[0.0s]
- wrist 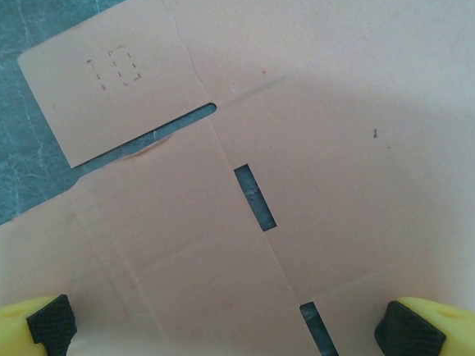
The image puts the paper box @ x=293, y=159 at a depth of 9.4 centimeters.
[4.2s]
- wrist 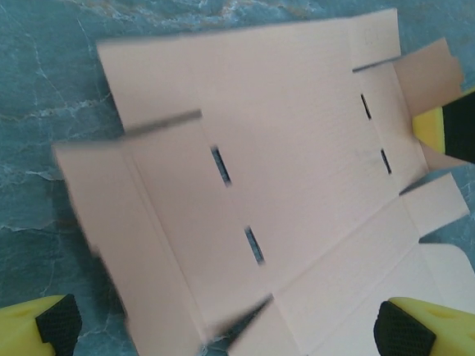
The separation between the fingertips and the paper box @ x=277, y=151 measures 11.5 centimeters.
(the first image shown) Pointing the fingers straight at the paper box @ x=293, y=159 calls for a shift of 1.9 centimeters right and 4.0 centimeters up.
